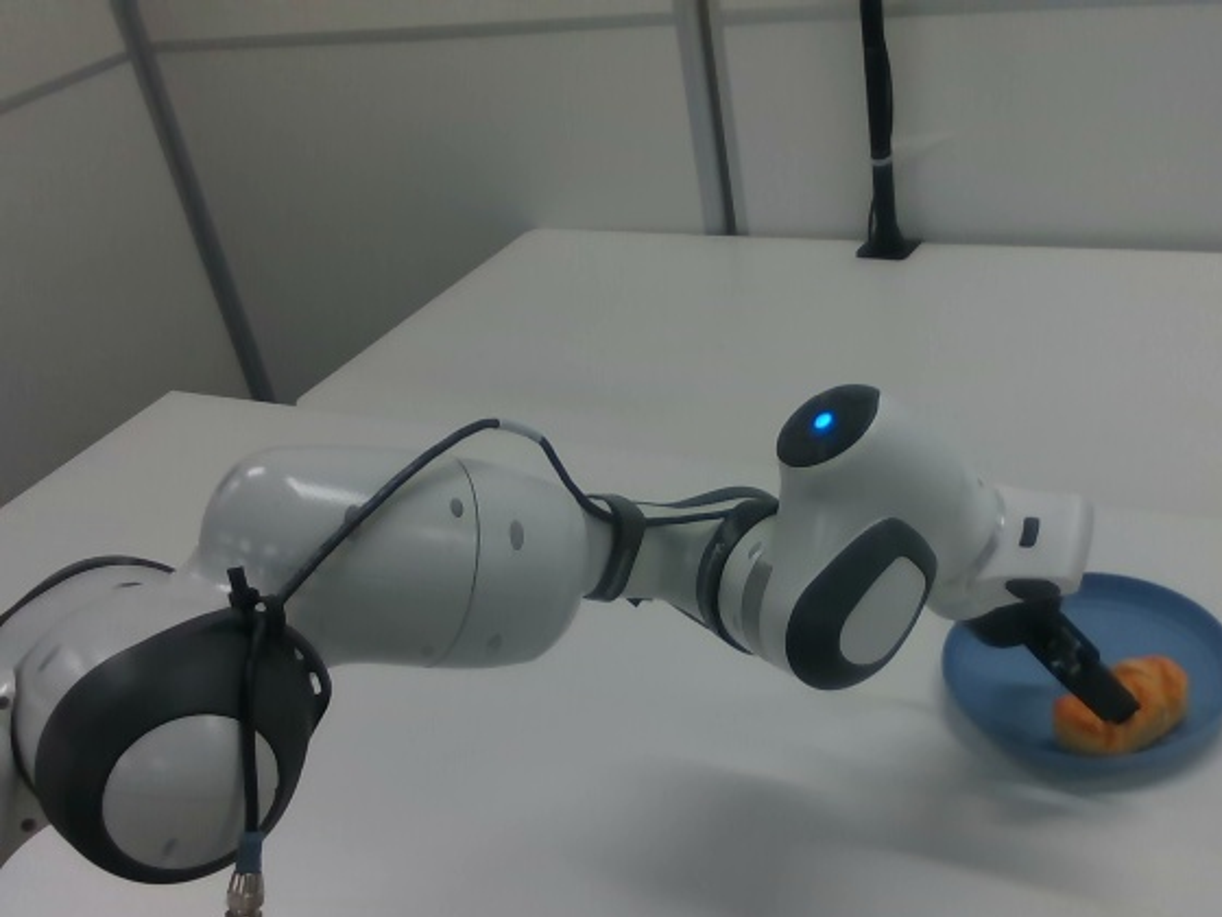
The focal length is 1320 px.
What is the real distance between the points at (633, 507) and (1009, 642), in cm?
27.7
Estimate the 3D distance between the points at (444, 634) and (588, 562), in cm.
8.6
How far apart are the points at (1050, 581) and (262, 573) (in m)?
0.469
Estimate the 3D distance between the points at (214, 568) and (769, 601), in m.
0.322
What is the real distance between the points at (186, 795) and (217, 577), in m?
0.110
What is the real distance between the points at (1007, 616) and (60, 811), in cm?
57.8
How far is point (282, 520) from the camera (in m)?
0.596
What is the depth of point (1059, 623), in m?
0.919
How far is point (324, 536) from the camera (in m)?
0.601
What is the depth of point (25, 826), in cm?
58.7
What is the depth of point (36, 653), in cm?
58.2
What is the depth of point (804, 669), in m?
0.786
